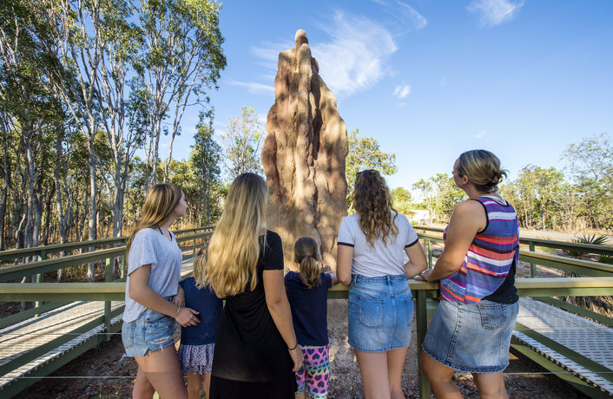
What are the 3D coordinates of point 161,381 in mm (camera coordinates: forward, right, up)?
(1478, -720, -906)

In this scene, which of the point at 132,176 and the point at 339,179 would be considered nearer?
the point at 339,179

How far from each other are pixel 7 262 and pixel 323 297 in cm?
1686

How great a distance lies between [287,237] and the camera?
6.05m

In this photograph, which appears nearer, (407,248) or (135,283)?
(135,283)

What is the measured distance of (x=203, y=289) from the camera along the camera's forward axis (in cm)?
167

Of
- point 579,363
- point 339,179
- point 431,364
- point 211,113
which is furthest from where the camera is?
point 211,113

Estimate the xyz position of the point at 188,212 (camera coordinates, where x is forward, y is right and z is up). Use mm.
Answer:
(28281, -11219, -1201)

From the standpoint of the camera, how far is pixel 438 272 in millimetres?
1499

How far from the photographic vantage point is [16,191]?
40.0 ft

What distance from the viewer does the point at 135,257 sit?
1.46 meters

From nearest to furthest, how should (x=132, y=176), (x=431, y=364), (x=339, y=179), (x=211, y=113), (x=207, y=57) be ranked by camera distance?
(x=431, y=364) < (x=339, y=179) < (x=207, y=57) < (x=211, y=113) < (x=132, y=176)

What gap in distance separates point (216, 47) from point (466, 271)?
14491 millimetres

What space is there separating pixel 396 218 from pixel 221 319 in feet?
3.58

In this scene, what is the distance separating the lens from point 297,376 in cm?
178

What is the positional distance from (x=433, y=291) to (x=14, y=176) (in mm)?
22337

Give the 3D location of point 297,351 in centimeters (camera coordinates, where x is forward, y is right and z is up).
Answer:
(138, -4, -71)

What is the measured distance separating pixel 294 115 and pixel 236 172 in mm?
17145

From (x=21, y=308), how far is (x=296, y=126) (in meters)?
8.32

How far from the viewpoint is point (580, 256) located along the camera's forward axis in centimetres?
707

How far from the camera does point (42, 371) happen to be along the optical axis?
8.54 feet

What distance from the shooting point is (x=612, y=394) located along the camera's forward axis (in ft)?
6.70

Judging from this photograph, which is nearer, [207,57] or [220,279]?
[220,279]
